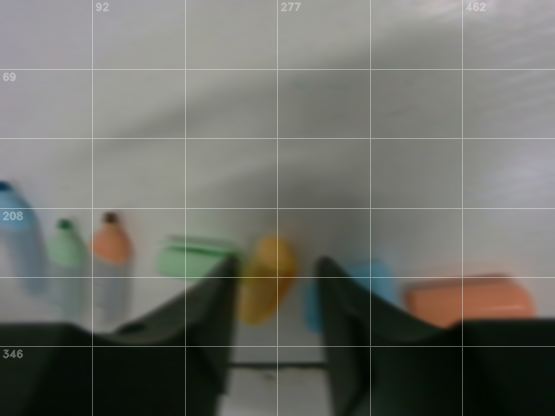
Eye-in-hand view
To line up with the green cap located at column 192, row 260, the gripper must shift left.
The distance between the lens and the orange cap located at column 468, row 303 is 13 cm.
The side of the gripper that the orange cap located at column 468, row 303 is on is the right.
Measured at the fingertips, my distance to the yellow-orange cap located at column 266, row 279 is 1 cm.
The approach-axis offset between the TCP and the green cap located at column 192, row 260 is 1 cm.
